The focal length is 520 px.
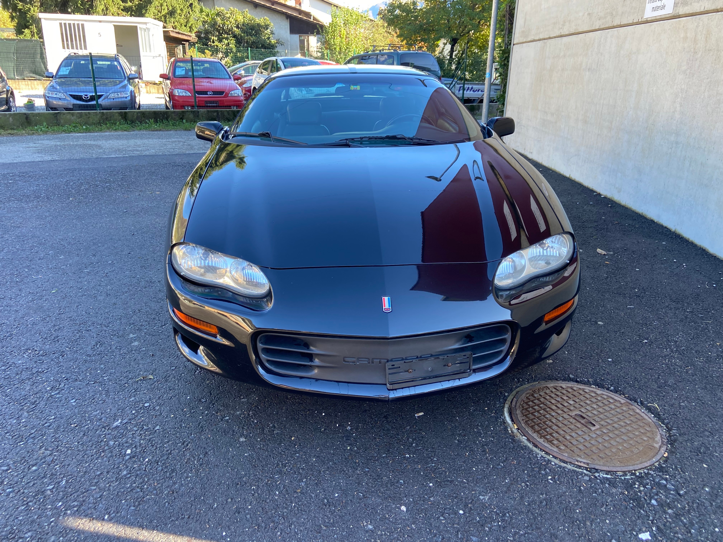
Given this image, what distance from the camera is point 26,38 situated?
92.8 ft

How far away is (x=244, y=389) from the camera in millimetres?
2648

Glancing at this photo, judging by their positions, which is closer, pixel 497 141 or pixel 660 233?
pixel 497 141

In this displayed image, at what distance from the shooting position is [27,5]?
27.4 metres

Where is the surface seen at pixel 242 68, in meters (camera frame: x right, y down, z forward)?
(-4.58, -7.79, 20.11)

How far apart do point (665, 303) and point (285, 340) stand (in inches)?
112

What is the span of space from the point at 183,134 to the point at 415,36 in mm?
19763

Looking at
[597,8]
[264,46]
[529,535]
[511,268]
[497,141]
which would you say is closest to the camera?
[529,535]

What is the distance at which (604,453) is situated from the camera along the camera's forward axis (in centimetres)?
220

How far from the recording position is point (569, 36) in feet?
24.5

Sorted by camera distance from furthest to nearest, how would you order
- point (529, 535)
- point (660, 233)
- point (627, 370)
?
point (660, 233)
point (627, 370)
point (529, 535)

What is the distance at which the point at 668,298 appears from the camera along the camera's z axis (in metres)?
3.68

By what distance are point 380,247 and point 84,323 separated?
2.14 meters

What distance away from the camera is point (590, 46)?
22.4 ft

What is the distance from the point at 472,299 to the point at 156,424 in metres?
1.52

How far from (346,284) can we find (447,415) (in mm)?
859

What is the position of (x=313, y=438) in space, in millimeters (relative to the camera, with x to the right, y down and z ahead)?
(-211, 741, 2311)

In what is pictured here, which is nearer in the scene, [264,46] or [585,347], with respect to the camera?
[585,347]

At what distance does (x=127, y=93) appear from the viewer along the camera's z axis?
1240cm

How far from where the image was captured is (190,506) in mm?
1939

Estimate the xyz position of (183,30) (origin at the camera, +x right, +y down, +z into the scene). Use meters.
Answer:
(-10.35, -14.00, 30.47)

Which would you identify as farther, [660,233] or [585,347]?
[660,233]

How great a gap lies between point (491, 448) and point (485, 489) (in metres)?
0.25
